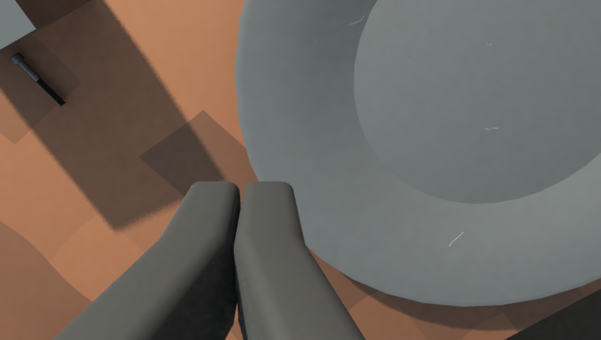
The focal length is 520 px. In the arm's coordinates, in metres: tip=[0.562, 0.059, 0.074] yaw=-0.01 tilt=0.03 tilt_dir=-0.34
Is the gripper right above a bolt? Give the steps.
Bolt: at (35, 76)
Where the gripper would land: (261, 75)
Error right in the image ≈ -0.086 m
Error up in the image ≈ -0.005 m
Image right, in the arm's axes = (cos(yaw), sin(yaw)) = (cos(-0.01), sin(-0.01)) = (1.000, -0.010)
Image up, in the arm's axes = (-sin(yaw), cos(yaw)) = (0.010, 1.000)
Move = error right · image right + error up · image up = -0.086 · (1.000, -0.010) + (-0.005) · (0.010, 1.000) = (-0.086, -0.004) m
New position = tip + move = (0.562, 0.059) + (-0.086, -0.004) = (0.476, 0.055) m
Distance to move = √((-0.086)² + (-0.004)²) = 0.086 m
Lined up (within 0.02 m)? 0.086 ≥ 0.02, so no
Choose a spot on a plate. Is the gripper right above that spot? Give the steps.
Plate: at (432, 139)
Where the gripper would land: (261, 75)
Error right in the image ≈ 0.069 m
Error up in the image ≈ -0.031 m
Image right, in the arm's axes = (cos(yaw), sin(yaw)) = (cos(-0.01), sin(-0.01)) = (1.000, -0.010)
Image up, in the arm's axes = (-sin(yaw), cos(yaw)) = (0.010, 1.000)
Move = error right · image right + error up · image up = 0.069 · (1.000, -0.010) + (-0.031) · (0.010, 1.000) = (0.069, -0.032) m
New position = tip + move = (0.562, 0.059) + (0.069, -0.032) = (0.631, 0.027) m
Distance to move = √(0.069² + (-0.032)²) = 0.076 m
Lined up (within 0.02 m)? 0.076 ≥ 0.02, so no
